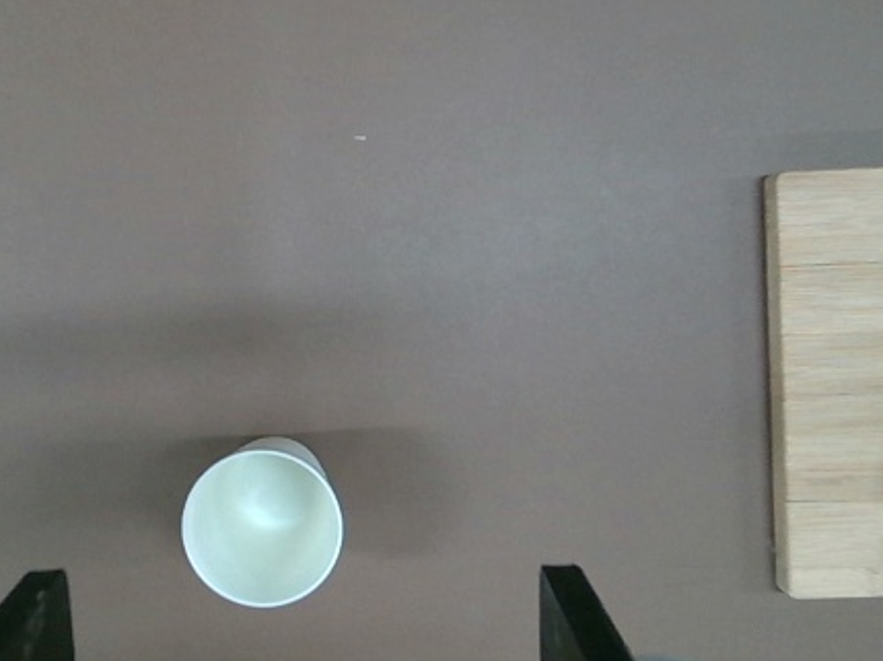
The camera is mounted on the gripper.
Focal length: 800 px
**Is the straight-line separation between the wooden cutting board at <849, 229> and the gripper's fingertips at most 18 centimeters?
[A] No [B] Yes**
[A] No

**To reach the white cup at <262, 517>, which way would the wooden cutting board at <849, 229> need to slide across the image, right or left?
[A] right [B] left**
[B] left

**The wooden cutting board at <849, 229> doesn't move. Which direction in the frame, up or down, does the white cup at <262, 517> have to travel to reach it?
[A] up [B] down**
[A] up

